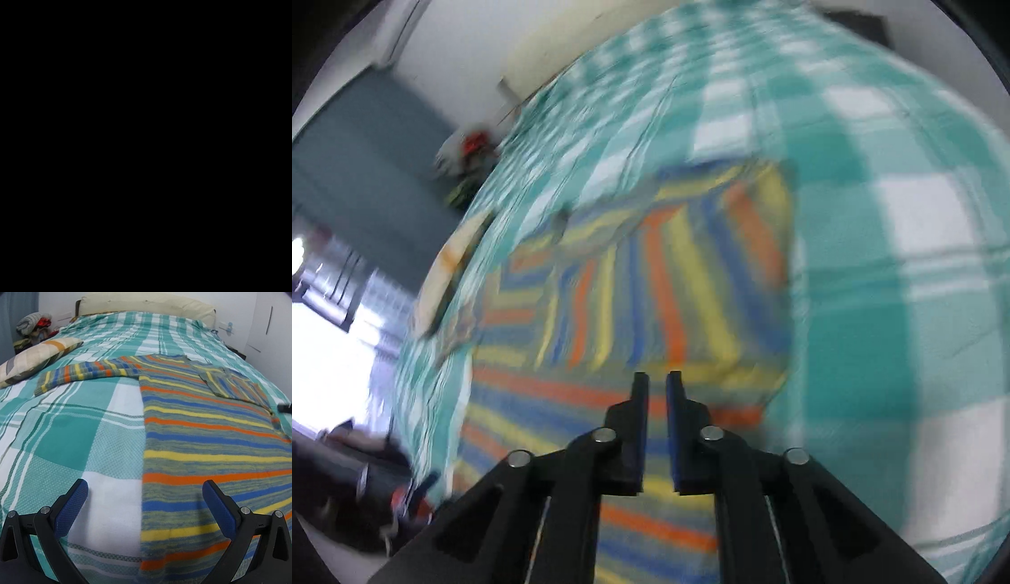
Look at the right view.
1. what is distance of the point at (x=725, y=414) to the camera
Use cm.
I'd say 14.7 centimetres.
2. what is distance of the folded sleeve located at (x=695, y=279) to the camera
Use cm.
I'd say 19.1 centimetres.
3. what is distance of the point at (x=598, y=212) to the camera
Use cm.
I'd say 30.9 centimetres.
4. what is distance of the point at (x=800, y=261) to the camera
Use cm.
I'd say 16.2 centimetres.
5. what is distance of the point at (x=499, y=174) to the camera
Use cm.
I'd say 110.1 centimetres.
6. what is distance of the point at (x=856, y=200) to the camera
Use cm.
I'd say 14.8 centimetres.
